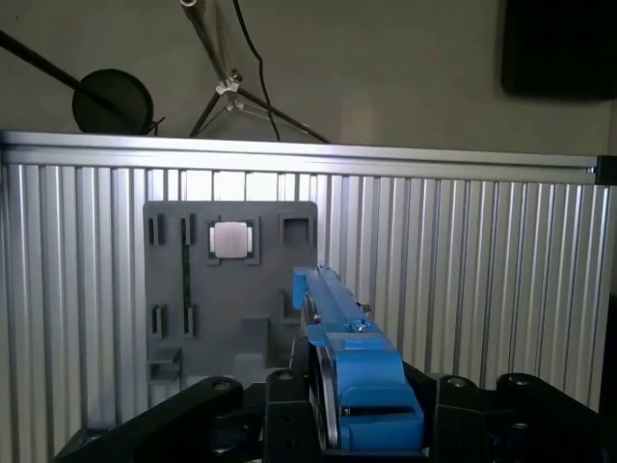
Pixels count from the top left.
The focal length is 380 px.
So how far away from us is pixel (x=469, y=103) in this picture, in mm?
1339
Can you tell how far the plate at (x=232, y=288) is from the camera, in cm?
46.4
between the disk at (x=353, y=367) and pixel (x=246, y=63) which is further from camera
pixel (x=246, y=63)
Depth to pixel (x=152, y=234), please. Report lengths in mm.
439
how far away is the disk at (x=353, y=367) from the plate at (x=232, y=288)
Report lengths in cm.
36.4
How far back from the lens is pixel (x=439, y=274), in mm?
497
